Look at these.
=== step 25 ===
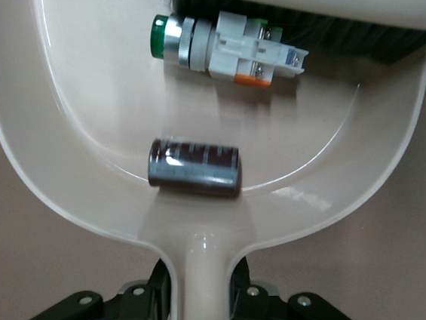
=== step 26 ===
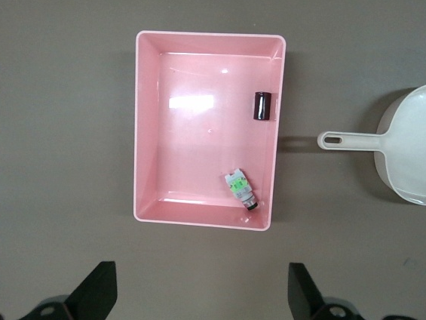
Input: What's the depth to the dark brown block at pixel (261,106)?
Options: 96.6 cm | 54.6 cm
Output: 54.6 cm
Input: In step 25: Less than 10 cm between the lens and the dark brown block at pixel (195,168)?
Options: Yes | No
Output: No
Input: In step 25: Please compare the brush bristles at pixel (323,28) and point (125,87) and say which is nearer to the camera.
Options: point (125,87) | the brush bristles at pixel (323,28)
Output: the brush bristles at pixel (323,28)
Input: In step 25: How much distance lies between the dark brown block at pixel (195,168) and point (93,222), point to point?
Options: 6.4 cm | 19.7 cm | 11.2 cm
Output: 6.4 cm
